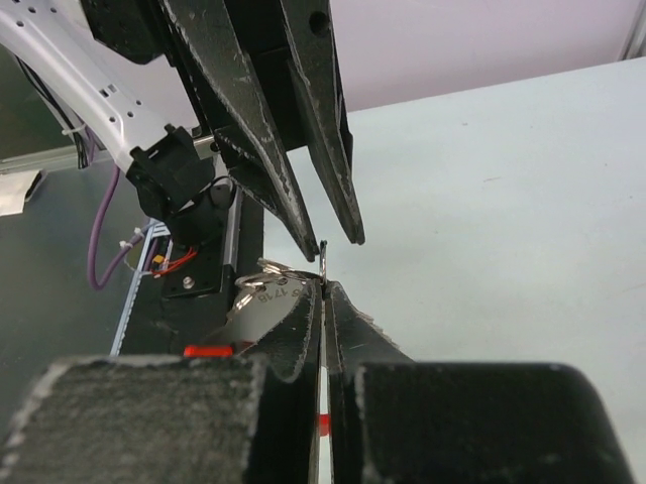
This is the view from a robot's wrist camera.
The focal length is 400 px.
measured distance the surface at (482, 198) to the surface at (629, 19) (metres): 0.48
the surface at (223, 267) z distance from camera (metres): 0.48
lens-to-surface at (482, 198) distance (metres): 0.50
